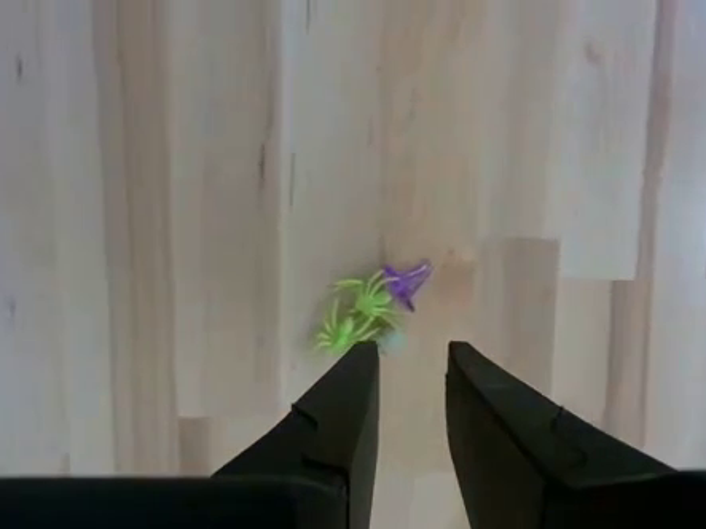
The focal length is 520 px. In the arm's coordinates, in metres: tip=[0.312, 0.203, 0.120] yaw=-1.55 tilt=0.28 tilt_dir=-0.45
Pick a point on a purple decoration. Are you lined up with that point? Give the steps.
Purple decoration: at (405, 281)
Where the gripper would land: (361, 296)
Error right in the picture ≈ 0.021 m
Error up in the picture ≈ 0.006 m
Picture right, in the arm's axes = (cos(yaw), sin(yaw)) = (cos(-1.55), sin(-1.55)) = (0.021, -1.000)
Picture up, in the arm's axes = (-sin(yaw), cos(yaw)) = (1.000, 0.021)
Move = error right × picture right + error up × picture up = 0.021 × (0.021, -1.000) + 0.006 × (1.000, 0.021) = (0.006, -0.021) m
Target = tip + move = (0.312, 0.203) + (0.006, -0.021) = (0.318, 0.182) m
Length of the move = √(0.006² + (-0.021)²) = 0.022 m
Lined up (within 0.02 m)? 0.022 ≥ 0.02, so no
